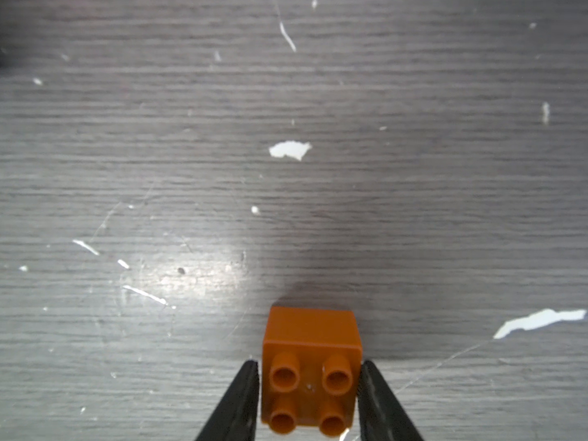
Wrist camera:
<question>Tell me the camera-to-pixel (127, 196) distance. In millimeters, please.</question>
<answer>96 millimeters.</answer>
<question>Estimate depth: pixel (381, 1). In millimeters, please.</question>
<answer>75 millimeters.</answer>
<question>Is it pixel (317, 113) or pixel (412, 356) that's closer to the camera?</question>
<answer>Pixel (317, 113).</answer>
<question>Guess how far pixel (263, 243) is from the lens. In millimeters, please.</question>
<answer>97 millimeters.</answer>
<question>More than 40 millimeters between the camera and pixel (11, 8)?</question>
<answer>Yes.</answer>
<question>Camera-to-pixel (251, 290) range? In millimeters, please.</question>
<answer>103 millimeters.</answer>
